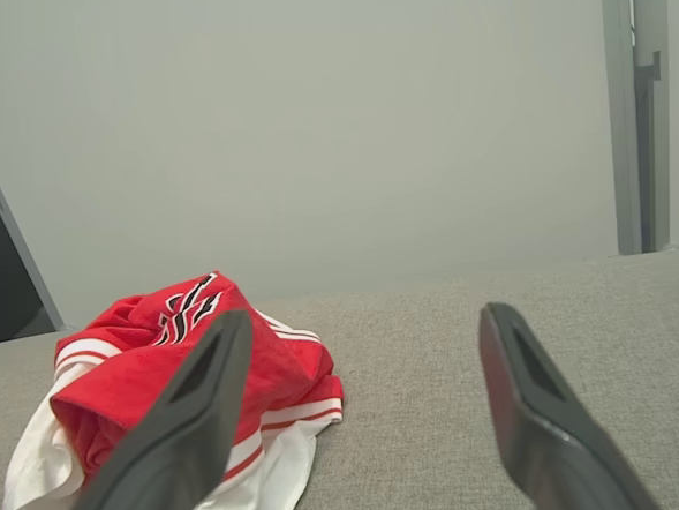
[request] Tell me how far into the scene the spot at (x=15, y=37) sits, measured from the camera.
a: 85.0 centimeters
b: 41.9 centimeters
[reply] a: 85.0 centimeters
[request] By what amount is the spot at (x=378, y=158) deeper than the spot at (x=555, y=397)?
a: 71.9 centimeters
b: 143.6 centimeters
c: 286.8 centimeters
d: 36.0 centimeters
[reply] a: 71.9 centimeters
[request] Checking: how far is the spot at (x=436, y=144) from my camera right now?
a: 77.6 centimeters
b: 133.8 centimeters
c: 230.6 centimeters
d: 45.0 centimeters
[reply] a: 77.6 centimeters
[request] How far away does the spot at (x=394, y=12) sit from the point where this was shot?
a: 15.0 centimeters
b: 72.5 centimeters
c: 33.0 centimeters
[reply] b: 72.5 centimeters
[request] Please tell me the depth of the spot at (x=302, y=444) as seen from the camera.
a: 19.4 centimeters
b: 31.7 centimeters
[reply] b: 31.7 centimeters
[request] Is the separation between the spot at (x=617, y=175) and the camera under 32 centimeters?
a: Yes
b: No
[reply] b: No
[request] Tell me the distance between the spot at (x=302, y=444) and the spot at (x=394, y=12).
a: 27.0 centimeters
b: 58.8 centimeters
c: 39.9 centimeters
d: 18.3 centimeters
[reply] b: 58.8 centimeters
